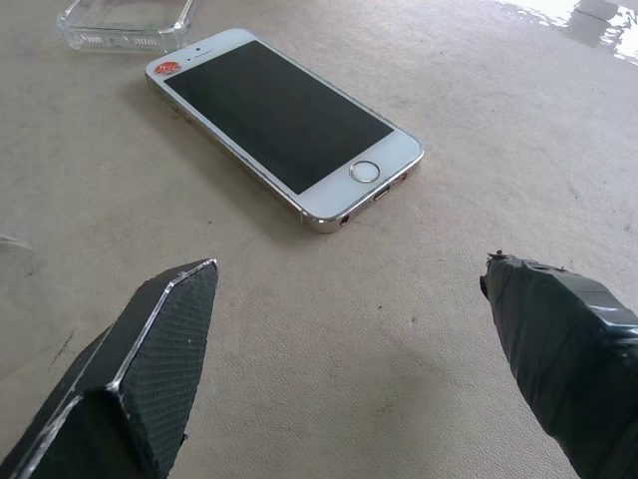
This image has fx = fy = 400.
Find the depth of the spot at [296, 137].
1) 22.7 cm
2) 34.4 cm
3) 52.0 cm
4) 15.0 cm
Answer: 4
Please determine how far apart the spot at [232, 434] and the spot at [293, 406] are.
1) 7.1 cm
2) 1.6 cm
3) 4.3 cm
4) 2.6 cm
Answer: 2
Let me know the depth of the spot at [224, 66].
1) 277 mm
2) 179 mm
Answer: 2
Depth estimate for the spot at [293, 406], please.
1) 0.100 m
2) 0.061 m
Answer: 1
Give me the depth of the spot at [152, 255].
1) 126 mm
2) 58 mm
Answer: 1
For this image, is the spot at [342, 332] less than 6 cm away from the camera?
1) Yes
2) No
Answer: 2
